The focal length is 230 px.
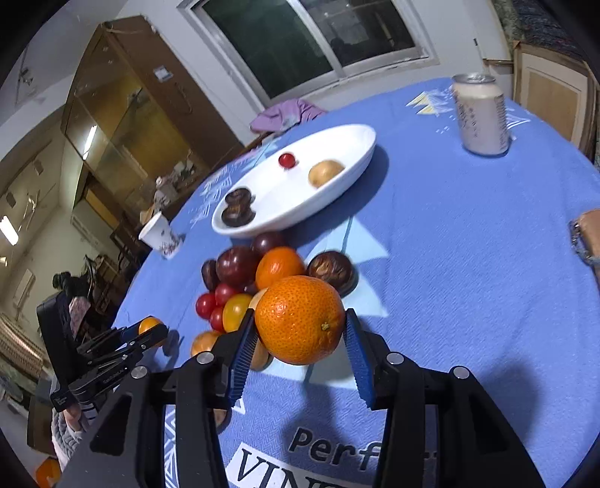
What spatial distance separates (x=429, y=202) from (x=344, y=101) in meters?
1.27

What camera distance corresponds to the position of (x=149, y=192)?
60.91 inches

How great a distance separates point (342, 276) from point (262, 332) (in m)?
0.08

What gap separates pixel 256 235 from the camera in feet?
0.79

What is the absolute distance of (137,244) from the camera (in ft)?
5.41

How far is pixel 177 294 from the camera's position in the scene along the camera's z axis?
12.57 inches

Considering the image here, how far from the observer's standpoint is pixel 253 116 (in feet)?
4.26

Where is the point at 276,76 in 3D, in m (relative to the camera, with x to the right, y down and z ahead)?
(-0.162, -1.177, 1.178)

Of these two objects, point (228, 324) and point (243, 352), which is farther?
point (228, 324)

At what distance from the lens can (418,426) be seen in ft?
0.14

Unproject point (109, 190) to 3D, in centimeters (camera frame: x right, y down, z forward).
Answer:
(-173.5, -59.2, 148.9)

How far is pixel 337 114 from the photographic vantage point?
0.47 metres

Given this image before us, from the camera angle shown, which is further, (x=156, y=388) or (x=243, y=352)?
(x=243, y=352)

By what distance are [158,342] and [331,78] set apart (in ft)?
5.01

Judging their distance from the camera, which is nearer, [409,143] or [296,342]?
[296,342]

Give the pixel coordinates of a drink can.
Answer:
(482,114)

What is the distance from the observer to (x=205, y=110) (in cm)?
116.8

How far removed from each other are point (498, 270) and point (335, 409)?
143mm
